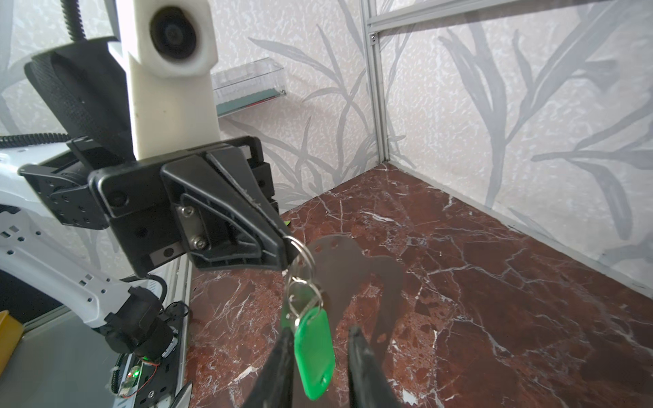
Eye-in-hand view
Question: Okay, how far behind the spot at pixel <480, 247> does the spot at pixel <235, 70> sit? Round it.
Answer: 13 cm.

Question: distance from the spot at pixel <235, 70> to the spot at pixel <425, 60>? Round it.
Answer: 48 cm.

Question: Estimate how far from the lens the spot at pixel <333, 391> is. Round it.
Answer: 35 cm.

